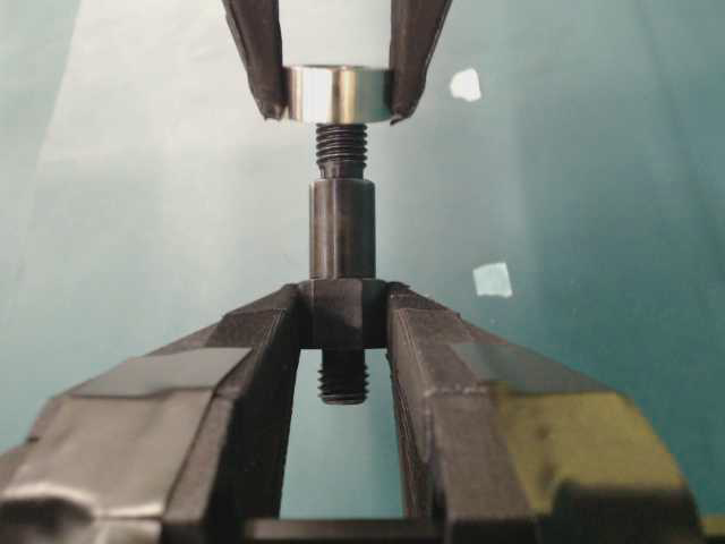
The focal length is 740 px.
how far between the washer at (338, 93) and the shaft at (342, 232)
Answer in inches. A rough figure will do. The distance is about 1 in.
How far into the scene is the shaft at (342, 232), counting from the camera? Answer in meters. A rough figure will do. Maybe 0.15 m.
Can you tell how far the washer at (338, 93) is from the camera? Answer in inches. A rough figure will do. 6 in.
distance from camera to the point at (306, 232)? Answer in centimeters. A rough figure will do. It's 27 cm away.
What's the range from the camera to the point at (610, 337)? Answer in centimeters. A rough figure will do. Around 23 cm.
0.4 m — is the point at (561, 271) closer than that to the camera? yes
